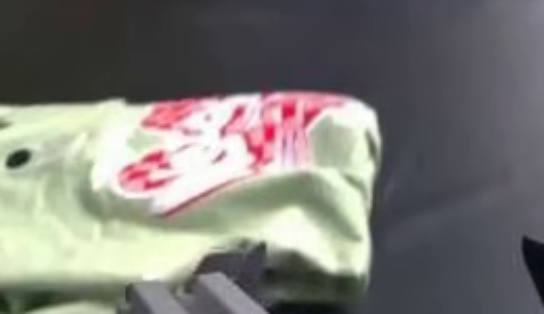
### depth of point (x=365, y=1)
62.7 cm.

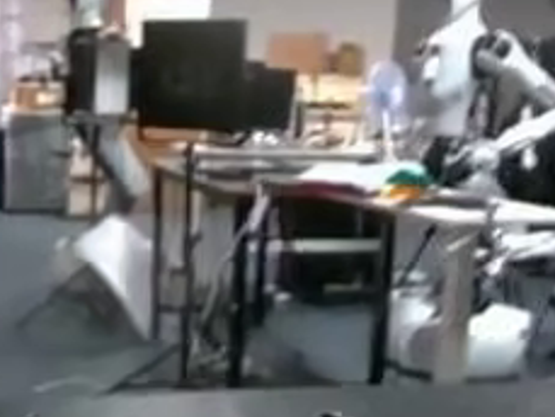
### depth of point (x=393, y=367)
302.7 cm.

